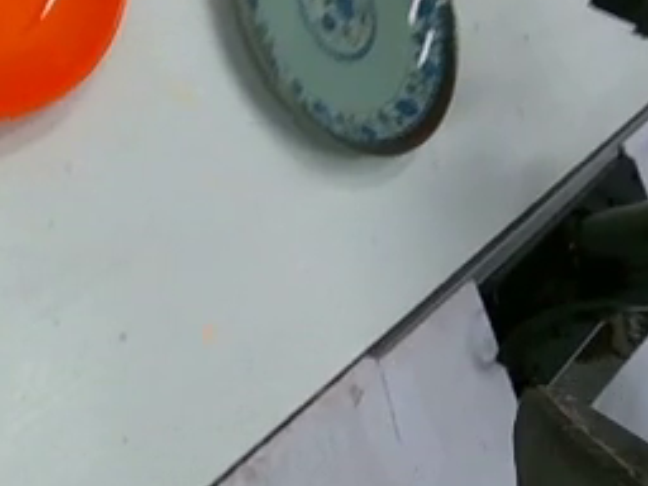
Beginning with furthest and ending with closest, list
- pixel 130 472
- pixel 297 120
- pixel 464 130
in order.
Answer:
pixel 464 130 > pixel 297 120 > pixel 130 472

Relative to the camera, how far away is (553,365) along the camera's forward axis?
571 millimetres

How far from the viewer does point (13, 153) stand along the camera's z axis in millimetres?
347

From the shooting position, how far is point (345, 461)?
44.0 cm

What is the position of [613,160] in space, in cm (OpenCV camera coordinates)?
(18.8, -5.3, 66.0)

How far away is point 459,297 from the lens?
0.518 metres

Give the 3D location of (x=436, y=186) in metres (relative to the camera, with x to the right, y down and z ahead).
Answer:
(0.058, -0.029, 0.525)

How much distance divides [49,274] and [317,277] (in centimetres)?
13.7

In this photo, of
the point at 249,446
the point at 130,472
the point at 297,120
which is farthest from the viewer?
the point at 297,120

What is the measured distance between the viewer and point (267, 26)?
17.44 inches

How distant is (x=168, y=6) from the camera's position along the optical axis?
411mm

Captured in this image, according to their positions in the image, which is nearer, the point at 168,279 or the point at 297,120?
the point at 168,279

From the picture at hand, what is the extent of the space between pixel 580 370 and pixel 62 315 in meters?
0.356

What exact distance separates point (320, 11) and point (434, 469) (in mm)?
227

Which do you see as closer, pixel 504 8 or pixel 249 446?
pixel 249 446

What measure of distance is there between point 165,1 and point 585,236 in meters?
0.284

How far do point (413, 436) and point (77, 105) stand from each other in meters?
0.225

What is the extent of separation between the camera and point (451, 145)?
1.773 feet

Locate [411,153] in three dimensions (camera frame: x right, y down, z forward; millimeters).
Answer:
(44, -45, 512)

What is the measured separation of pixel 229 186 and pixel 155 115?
0.044 metres

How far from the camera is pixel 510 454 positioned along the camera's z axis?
53.2 cm

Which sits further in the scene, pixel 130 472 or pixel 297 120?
pixel 297 120

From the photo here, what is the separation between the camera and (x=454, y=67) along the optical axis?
1.732 feet
